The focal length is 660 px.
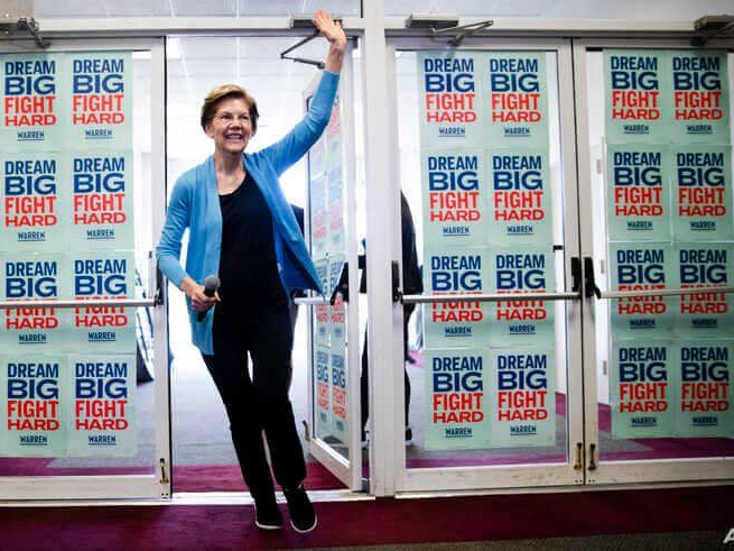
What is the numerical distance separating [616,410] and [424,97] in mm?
1807

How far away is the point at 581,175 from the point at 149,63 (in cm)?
217

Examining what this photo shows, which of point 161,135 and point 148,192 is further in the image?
point 148,192

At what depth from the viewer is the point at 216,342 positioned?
8.51 ft

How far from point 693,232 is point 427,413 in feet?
5.27

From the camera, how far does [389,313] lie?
10.2 feet

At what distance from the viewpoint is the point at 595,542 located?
8.02ft

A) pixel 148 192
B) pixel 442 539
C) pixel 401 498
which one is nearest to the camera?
pixel 442 539

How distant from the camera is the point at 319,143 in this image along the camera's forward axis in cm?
360

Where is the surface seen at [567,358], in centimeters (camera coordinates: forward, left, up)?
(322, -98, -41)

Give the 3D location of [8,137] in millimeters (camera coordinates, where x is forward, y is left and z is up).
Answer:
(3111, 1716, 660)

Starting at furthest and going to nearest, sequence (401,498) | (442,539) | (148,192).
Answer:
(148,192), (401,498), (442,539)

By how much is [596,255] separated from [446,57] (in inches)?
109

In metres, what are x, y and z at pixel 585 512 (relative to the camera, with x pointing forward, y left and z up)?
(2.82, -0.94, -1.01)

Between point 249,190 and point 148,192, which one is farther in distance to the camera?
point 148,192

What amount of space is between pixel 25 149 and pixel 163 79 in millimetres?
745

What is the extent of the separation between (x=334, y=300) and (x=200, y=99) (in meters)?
6.32

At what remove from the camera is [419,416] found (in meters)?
5.03

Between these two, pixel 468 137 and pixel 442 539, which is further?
pixel 468 137

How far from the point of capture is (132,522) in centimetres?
277

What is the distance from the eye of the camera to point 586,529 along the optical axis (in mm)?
2606

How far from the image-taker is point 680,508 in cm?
284

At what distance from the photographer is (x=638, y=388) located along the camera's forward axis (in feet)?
10.7
